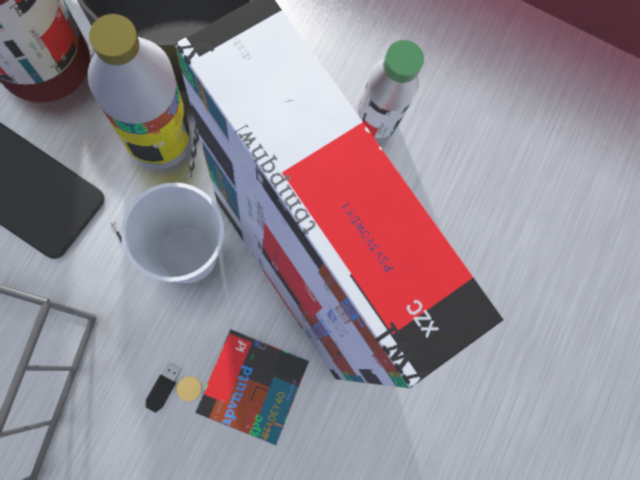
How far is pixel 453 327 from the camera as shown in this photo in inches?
11.52

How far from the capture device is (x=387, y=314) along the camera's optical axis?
29.1 centimetres

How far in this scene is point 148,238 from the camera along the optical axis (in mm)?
545

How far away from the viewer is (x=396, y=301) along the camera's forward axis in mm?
293

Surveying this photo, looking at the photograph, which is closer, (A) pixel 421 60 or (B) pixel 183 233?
(A) pixel 421 60

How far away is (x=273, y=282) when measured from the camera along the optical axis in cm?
56.4

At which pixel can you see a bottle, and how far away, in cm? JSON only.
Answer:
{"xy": [391, 89], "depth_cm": 51.9}

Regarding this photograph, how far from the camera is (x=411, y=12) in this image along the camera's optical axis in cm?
65.6

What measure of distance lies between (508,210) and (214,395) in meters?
0.330

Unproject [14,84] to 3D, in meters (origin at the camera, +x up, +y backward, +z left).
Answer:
(0.137, -0.567, 0.270)

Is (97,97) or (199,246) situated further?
(199,246)

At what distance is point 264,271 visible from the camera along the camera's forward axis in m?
0.579

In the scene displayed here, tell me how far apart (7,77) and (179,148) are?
156 millimetres

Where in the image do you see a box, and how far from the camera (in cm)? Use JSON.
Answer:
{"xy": [252, 387], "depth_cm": 49.3}

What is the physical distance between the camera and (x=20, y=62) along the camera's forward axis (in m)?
0.527

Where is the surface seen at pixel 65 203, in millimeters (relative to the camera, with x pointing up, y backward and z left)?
(33, -578, 229)

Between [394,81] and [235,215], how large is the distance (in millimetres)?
166

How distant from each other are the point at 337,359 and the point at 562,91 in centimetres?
38.1

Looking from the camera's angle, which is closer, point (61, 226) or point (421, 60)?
point (421, 60)
